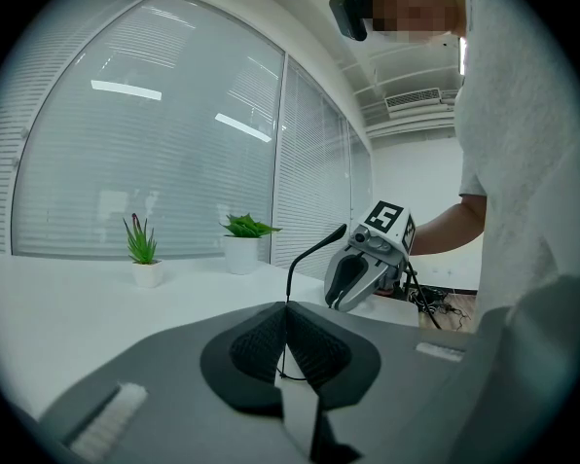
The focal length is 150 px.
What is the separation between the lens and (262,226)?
1.253 ft

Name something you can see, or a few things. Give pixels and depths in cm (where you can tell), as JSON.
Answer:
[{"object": "leafy plant", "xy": [245, 228], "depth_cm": 34.3}, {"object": "small spiky plant", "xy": [141, 241]}]

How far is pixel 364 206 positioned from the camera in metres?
1.930

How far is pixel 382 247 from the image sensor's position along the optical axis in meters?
0.212

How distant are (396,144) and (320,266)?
2.754m

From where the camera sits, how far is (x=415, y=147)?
6.309 ft

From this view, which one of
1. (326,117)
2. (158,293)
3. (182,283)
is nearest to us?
(158,293)

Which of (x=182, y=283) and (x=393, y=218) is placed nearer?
(x=393, y=218)

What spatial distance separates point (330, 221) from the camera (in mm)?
1196

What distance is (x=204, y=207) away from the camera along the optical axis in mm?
506

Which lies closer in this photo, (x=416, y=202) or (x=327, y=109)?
(x=327, y=109)

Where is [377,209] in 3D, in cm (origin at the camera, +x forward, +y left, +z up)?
(23.7, -15.4, 3.9)

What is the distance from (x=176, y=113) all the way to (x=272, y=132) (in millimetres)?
487

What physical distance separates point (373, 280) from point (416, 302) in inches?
80.20

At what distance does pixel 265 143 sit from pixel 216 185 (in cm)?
35.3

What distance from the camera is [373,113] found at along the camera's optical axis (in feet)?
6.853

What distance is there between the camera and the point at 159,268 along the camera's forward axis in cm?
22.2

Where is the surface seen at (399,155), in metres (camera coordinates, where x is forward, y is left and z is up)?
(2.105, -1.972, 1.377)
